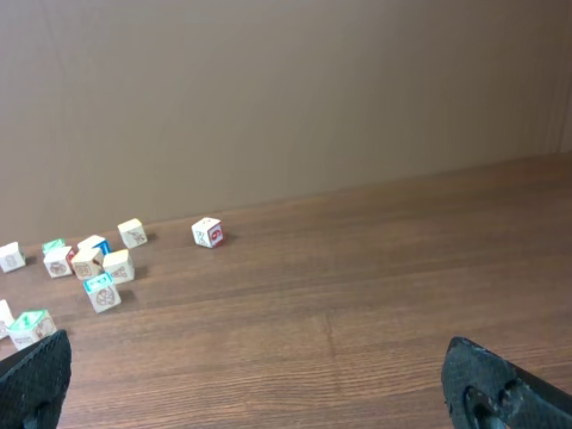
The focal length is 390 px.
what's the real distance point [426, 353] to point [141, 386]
9.5 inches
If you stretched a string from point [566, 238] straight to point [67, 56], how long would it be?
25.8 inches
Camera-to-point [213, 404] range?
11.9 inches
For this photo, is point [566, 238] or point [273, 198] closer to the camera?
Point [566, 238]
